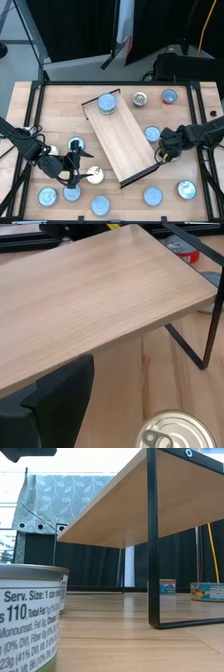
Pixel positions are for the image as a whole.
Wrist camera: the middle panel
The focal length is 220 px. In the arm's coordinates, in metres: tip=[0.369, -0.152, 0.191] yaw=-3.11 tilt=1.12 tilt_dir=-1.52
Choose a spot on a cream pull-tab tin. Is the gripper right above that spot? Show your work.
Cream pull-tab tin: at (177, 431)
Going straight down, the gripper lands at: (157, 410)
Gap right in the picture ≈ 0.025 m
Gap up in the picture ≈ 0.021 m, after correcting for the viewing angle (in raw pixels, the point is below the landing spot)
Picture right, in the arm's axes = (cos(yaw), sin(yaw)) = (cos(-3.11), sin(-3.11)) = (-1.000, -0.032)
Picture up, in the arm's axes = (-sin(yaw), cos(yaw)) = (0.032, -1.000)
Move = gap right · picture right + gap up · picture up = 0.025 · (-1.000, -0.032) + 0.021 · (0.032, -1.000) = (-0.024, -0.022) m
Goal = tip + move = (0.369, -0.152) + (-0.024, -0.022) = (0.345, -0.174) m
Distance to move = √((-0.024)² + (-0.022)²) = 0.033 m
Lined up (within 0.02 m)? 0.033 ≥ 0.02, so no
